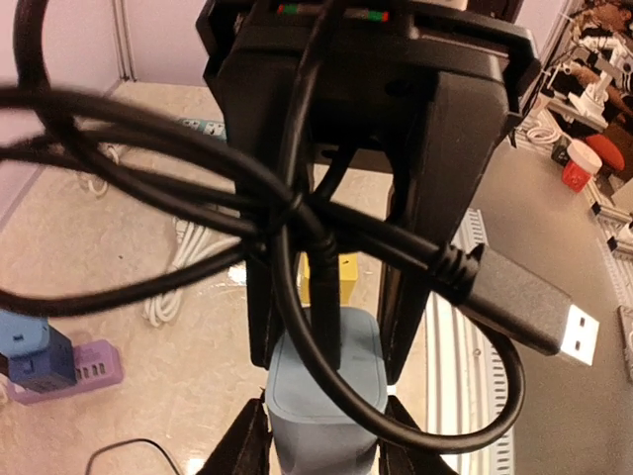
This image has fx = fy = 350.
**Question:** Which direction, right or left in the image, do you nudge the black USB plug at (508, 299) to move it farther from the purple power strip?
[1] left
[2] right
**Answer:** [2]

**Question:** Adding atmospheric haze in post, where far objects fade toward gray, which of the purple power strip or the black USB plug would keep more of its original color?
[1] the black USB plug
[2] the purple power strip
**Answer:** [1]

**Question:** Where would the black USB plug land, bottom or top, once the image is given a quarter-turn counterclockwise?
[1] top
[2] bottom
**Answer:** [1]

**Question:** First claim: the black USB plug is not nearer the camera than the purple power strip. Second claim: the purple power strip is not nearer the camera than the black USB plug. Which is accurate, the first claim or the second claim?
[1] the second claim
[2] the first claim
**Answer:** [1]

